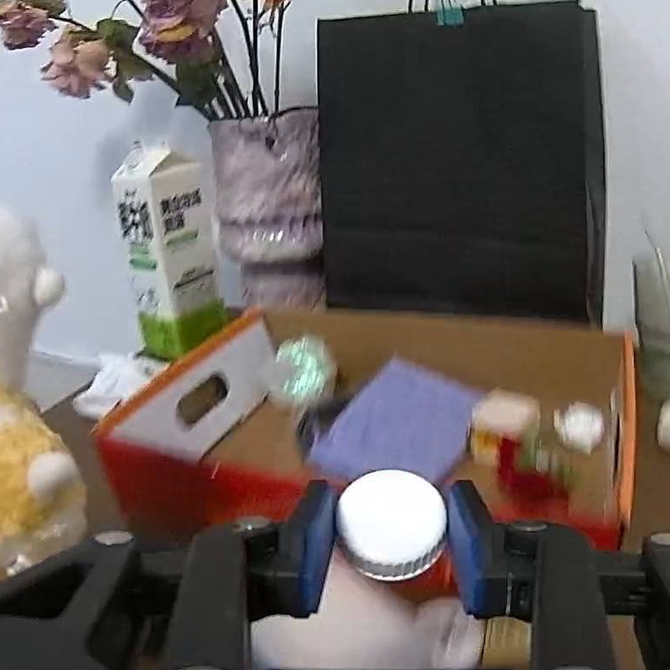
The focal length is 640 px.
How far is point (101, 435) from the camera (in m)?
0.38
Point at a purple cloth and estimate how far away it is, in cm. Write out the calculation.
Position in the image: (411, 421)
Opposite edges: (345, 409), (461, 456)
Apparent size = sqrt((461 - 345)^2 + (456 - 409)^2) = 125 px
Physical size: about 9.5 cm
Distance from the camera = focal length * physical size / apparent size = 640 * 9.5 / 125 = 48.6 cm
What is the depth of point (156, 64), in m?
0.60
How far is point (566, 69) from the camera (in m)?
0.45
